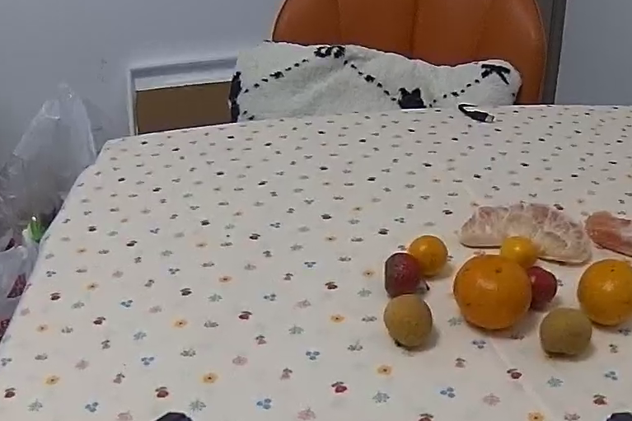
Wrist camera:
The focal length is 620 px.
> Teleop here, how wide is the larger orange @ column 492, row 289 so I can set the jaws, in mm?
Roughly 42 millimetres
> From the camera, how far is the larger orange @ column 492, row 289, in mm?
Roughly 321 millimetres
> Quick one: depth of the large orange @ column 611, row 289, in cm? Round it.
Roughly 33 centimetres
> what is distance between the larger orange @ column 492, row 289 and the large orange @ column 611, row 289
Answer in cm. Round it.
Roughly 7 centimetres
